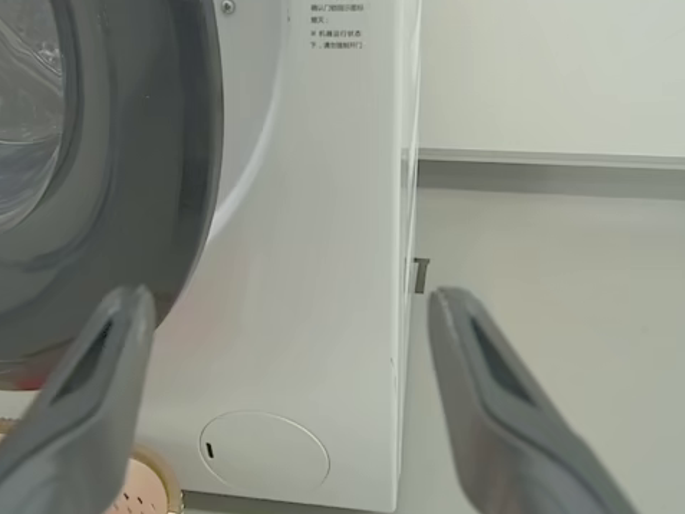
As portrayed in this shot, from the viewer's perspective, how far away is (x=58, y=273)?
0.404 meters

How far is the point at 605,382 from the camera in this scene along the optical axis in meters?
0.785

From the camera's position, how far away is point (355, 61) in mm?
384

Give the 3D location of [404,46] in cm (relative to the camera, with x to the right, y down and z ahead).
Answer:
(3.2, -11.5, 39.1)

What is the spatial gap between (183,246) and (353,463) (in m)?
0.299

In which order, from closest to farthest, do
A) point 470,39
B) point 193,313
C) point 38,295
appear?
point 38,295 < point 193,313 < point 470,39

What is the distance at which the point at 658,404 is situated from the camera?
0.761 meters

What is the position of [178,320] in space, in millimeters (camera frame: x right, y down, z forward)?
(-119, 46, 502)

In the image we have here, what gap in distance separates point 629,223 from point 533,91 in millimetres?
233

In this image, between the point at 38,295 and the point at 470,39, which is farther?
the point at 470,39

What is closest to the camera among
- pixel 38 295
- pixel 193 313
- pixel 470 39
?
pixel 38 295

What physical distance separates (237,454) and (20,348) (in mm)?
216

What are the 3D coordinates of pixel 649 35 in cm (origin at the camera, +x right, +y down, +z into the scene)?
(39.1, -28.6, 95.1)

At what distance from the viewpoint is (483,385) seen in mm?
86

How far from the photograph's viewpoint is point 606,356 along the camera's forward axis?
0.820m

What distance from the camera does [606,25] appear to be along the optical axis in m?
0.949

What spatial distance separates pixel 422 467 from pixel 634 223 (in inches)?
21.96

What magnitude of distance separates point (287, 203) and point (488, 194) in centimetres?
74.0

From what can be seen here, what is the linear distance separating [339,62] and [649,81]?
0.740m

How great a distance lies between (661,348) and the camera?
0.833 m

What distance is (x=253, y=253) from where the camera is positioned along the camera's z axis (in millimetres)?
461

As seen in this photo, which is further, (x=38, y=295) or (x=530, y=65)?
(x=530, y=65)
